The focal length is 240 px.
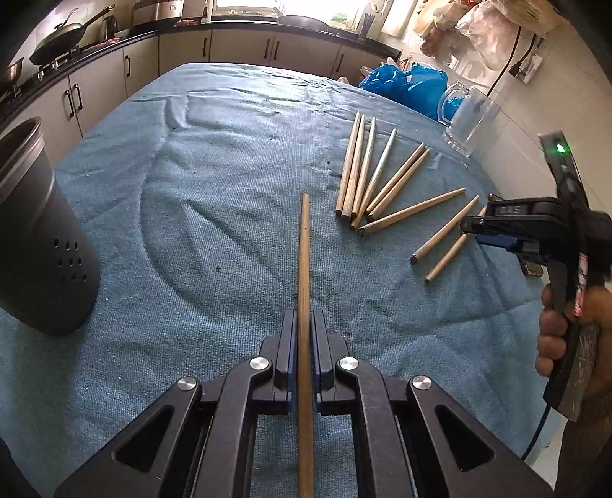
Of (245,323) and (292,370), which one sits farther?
(245,323)

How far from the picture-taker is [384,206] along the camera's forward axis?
19.8 cm

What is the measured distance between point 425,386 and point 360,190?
0.169 meters

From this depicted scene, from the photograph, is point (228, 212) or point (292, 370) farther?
point (228, 212)

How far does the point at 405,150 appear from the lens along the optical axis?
0.286 meters

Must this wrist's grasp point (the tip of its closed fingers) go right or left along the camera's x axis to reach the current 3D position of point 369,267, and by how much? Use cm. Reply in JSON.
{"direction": "right", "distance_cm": 4.7}

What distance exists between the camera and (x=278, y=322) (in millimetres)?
126

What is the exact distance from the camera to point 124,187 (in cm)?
14.4

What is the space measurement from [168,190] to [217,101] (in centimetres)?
17.8

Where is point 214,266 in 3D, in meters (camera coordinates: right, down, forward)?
(-0.054, 0.006, 0.133)

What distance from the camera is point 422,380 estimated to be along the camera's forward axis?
0.207ft

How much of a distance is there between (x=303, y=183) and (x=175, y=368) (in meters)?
0.164

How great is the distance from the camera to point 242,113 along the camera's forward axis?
23.6 centimetres

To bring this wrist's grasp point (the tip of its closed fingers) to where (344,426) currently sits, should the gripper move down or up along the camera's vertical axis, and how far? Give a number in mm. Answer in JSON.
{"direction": "down", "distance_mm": 57}

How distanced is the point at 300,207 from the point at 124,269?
0.132 m

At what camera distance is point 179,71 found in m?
0.303

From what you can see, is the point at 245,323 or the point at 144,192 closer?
the point at 245,323

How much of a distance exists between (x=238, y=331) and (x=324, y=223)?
99 mm

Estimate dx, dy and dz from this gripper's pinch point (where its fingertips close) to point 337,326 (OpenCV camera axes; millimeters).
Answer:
(20, 7, 3)

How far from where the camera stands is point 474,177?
332 mm

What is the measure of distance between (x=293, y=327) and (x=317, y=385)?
0.119ft

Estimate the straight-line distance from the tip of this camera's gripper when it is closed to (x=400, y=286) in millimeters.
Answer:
78

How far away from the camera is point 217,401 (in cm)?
6.0

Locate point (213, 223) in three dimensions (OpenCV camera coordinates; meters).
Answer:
(-0.061, -0.022, 0.149)

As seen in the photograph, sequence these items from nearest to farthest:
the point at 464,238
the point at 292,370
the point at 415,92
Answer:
the point at 292,370 < the point at 464,238 < the point at 415,92

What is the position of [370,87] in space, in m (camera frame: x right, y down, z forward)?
(0.220, -0.559, 0.614)

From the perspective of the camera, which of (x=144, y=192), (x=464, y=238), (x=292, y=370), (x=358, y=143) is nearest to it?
(x=292, y=370)
